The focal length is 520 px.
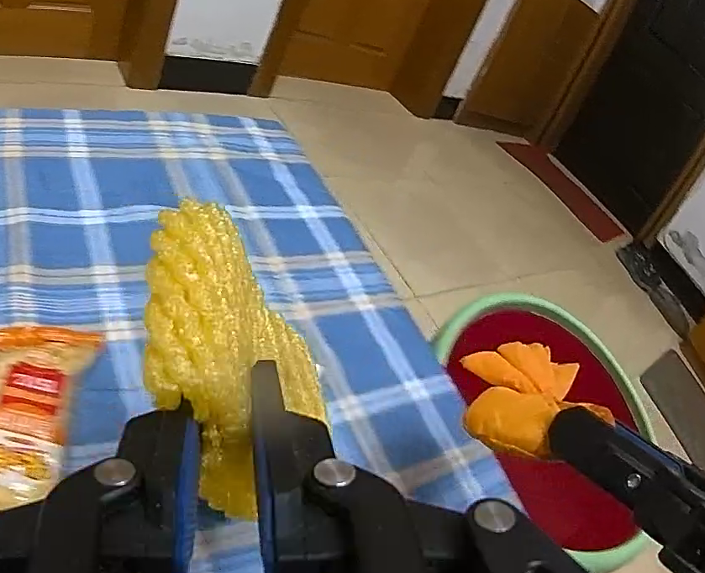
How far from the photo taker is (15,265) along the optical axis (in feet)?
0.741

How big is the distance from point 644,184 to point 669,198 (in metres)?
0.192

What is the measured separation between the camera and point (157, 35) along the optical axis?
4.523 feet

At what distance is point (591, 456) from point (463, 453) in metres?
0.137

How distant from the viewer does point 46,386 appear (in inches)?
6.93

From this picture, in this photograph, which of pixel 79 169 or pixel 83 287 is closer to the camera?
pixel 83 287

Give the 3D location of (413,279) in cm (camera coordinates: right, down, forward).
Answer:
(16.3, -1.8, 138.2)

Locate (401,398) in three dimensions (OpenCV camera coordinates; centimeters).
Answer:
(2.9, 6.3, 28.7)

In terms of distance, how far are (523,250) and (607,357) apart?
1.437 meters

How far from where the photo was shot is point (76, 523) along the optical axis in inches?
2.32

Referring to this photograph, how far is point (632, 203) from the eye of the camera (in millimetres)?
2521

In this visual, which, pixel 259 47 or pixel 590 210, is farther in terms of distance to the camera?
pixel 590 210

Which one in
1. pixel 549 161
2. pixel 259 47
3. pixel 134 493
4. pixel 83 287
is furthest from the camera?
pixel 549 161

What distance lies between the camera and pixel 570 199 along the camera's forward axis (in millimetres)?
2468

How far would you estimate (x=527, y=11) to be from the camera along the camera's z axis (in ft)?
6.954

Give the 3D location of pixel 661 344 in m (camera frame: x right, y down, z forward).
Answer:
(1.281, 0.254, 1.833)

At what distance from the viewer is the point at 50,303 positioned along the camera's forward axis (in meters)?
0.224

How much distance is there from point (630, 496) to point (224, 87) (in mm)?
1785

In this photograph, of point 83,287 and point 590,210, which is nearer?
point 83,287

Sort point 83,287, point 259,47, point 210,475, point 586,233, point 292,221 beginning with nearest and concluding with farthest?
point 210,475 → point 83,287 → point 292,221 → point 259,47 → point 586,233

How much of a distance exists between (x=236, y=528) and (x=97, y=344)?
0.347 ft

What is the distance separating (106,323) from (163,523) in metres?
0.191

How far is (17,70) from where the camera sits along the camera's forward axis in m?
1.278
